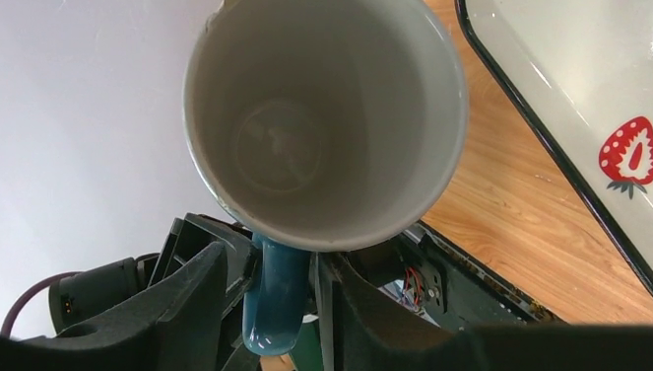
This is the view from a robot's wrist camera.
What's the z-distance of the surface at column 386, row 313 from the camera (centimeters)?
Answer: 8.3 centimeters, roughly.
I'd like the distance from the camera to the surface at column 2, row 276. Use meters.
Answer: It's 0.678 meters away.
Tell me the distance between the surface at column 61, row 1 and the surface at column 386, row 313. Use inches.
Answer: Best guess: 27.7 inches.
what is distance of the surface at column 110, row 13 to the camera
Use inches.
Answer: 24.1 inches.
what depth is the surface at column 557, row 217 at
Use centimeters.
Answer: The camera is 31.3 centimeters from the surface at column 557, row 217.
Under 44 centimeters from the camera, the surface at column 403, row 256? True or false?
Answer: False.
